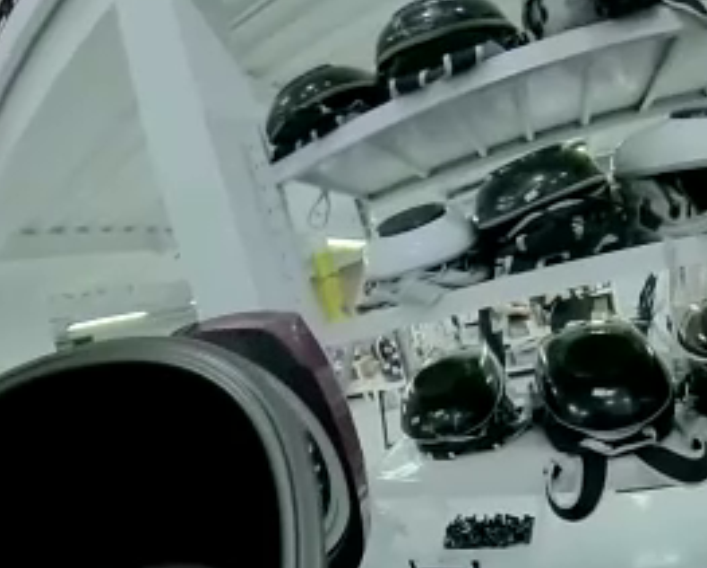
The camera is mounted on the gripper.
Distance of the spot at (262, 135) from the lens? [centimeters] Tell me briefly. The camera sees the spot at (262, 135) at a depth of 109 centimeters.
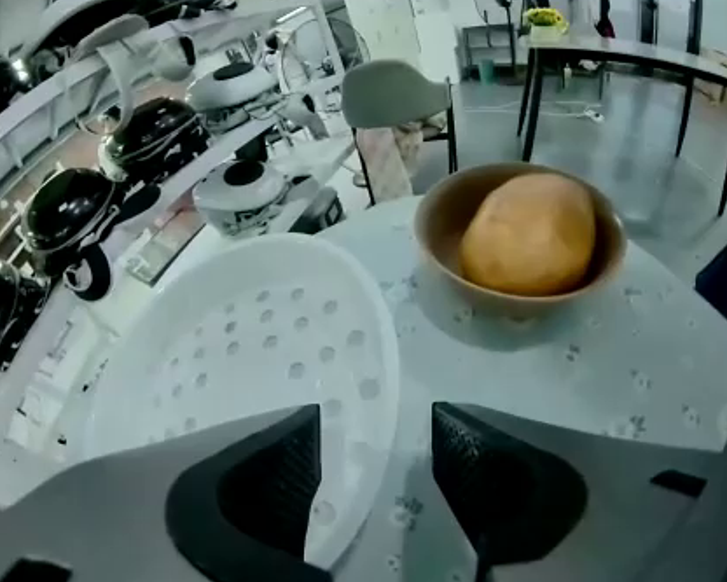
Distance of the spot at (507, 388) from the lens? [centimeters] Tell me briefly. The camera sees the spot at (507, 388) at a depth of 13 centimeters.
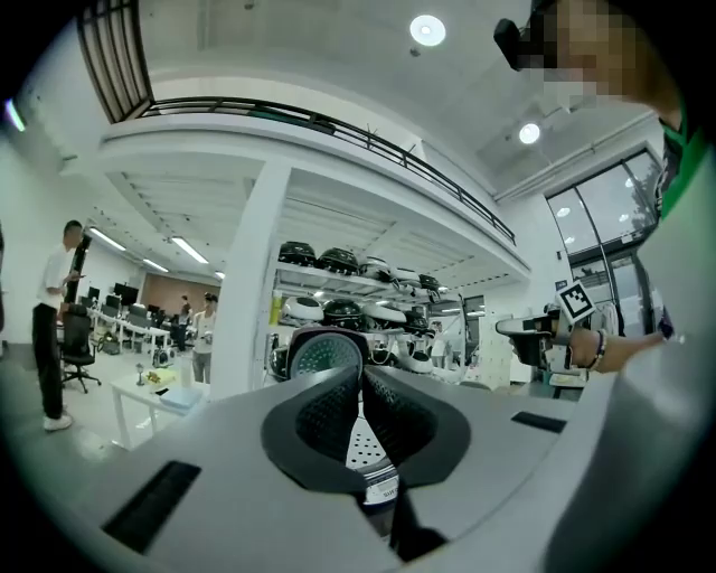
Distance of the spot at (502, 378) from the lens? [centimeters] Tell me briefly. The camera sees the spot at (502, 378) at a depth of 299 centimeters.
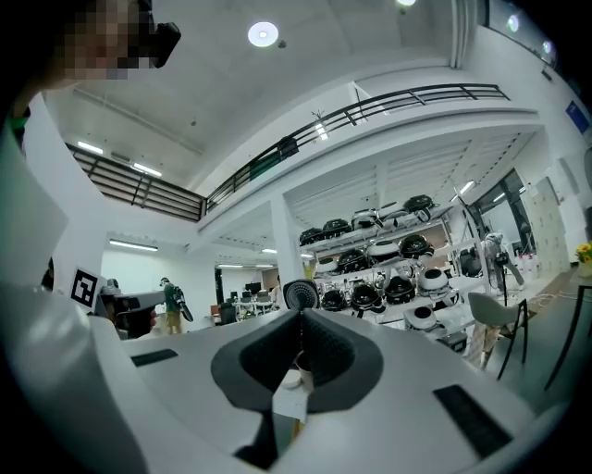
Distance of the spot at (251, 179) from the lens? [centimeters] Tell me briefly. The camera sees the spot at (251, 179) at a depth of 268 centimeters.
